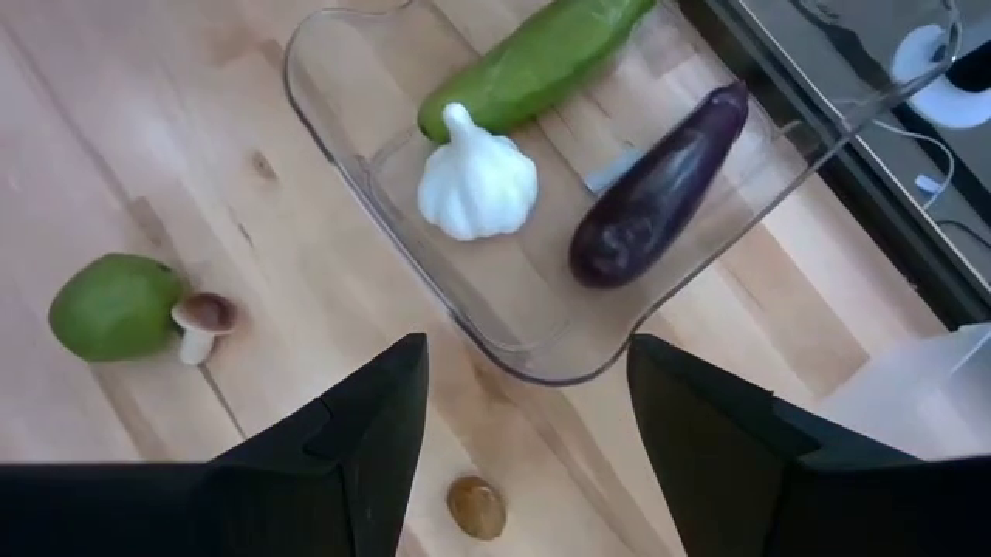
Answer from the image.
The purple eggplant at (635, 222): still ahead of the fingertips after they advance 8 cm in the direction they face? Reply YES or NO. YES
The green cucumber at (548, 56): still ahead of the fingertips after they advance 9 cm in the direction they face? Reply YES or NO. YES
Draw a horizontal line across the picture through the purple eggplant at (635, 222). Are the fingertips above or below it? below
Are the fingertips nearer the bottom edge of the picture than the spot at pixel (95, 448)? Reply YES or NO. NO
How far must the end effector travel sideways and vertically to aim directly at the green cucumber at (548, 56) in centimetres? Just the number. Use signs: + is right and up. 1.8, 7.2
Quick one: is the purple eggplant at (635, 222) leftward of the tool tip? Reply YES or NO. NO
